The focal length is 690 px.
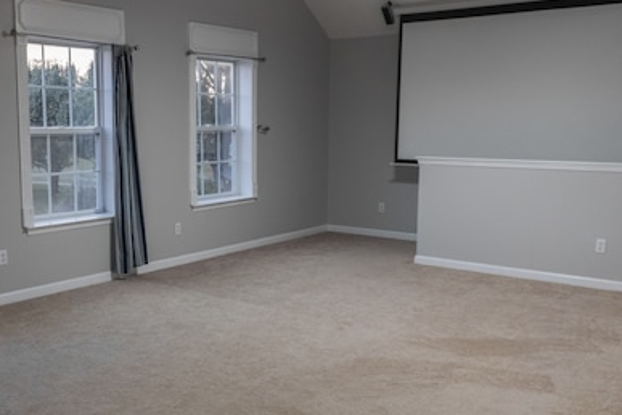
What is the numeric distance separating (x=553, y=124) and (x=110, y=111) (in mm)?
4262

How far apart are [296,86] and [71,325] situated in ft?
14.3

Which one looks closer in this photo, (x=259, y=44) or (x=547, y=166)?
(x=547, y=166)

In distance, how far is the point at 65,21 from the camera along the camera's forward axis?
5.20 meters

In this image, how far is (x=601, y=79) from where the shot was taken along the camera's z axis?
678cm

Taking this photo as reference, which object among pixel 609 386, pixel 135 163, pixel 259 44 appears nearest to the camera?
pixel 609 386

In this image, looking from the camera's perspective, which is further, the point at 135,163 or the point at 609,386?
the point at 135,163

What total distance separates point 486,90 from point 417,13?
1137 mm

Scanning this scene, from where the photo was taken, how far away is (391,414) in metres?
3.35

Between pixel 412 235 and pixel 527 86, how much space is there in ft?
6.96

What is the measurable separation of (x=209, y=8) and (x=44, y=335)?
12.1 ft

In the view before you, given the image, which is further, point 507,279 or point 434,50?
point 434,50

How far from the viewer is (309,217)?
846cm

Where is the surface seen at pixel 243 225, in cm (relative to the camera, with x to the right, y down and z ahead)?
(-72, 20, 736)

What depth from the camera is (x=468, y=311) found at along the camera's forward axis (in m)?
5.21

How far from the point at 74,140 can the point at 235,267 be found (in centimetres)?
189

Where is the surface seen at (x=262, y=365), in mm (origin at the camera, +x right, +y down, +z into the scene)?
(-276, 898, 3915)

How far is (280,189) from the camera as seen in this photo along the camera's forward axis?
7.89 meters

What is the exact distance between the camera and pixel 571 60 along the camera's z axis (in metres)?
6.89

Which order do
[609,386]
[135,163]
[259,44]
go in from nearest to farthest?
[609,386] < [135,163] < [259,44]

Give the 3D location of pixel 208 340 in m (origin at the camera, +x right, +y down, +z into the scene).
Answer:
(-0.65, 0.84, 4.33)

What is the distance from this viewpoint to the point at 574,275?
6.14 meters

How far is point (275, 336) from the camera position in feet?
14.6
